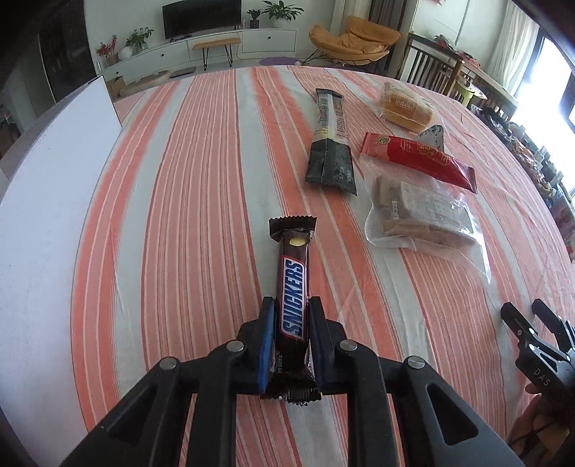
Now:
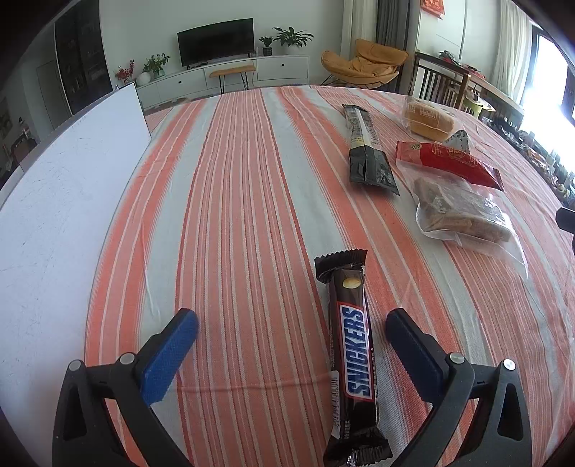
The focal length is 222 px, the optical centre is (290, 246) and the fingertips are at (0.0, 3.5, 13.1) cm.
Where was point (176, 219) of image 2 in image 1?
[141, 219]
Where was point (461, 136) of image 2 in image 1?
[437, 131]
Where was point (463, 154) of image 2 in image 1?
[434, 151]
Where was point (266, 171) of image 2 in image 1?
[225, 167]
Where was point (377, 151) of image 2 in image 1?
[340, 145]
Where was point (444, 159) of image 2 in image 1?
[414, 155]
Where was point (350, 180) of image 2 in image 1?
[306, 179]
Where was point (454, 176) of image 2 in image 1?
[422, 175]
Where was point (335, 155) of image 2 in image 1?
[296, 147]
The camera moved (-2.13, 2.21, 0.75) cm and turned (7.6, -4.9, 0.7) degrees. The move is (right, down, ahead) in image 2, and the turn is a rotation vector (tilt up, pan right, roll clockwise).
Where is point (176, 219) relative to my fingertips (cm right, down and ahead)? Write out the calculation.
Same point in image 1: (141, 219)
Lens distortion: noticeable, but triangulation still works here
Without the rotation = (141, 219) rotated by (-7.6, 4.9, -0.7) degrees = (168, 251)
Parallax in y = 251 − 219 = 32 px
Pixels from centre = 251 − 246 = 5 px
Depth = (focal length × move down − pixels from centre × move ahead) / parallax = (222 × 2.21 − 5 × 0.75) / 32 = (490.62 − 3.75) / 32 = 486.87 / 32 = 15.2 cm
Right of the camera ≈ -8.7 cm
Down from the camera ≈ -2.1 cm
From the fingertips = (right, down, depth) − fingertips = (-8.7, -2.1, 15.2) − (0.0, 3.5, 13.1) = (-8.7, -5.6, 2.1) cm
Between the fingers? no
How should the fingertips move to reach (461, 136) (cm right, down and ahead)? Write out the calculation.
Same point in image 1: (437, 131)
Lens distortion: too large to triangulate
Estimated depth ≈ 17.3 cm
Right of the camera ≈ 19.7 cm
Down from the camera ≈ -12.7 cm
From the fingertips = (right, down, depth) − fingertips = (19.7, -12.7, 17.3) − (0.0, 3.5, 13.1) = (19.7, -16.2, 4.2) cm
Between the fingers? no
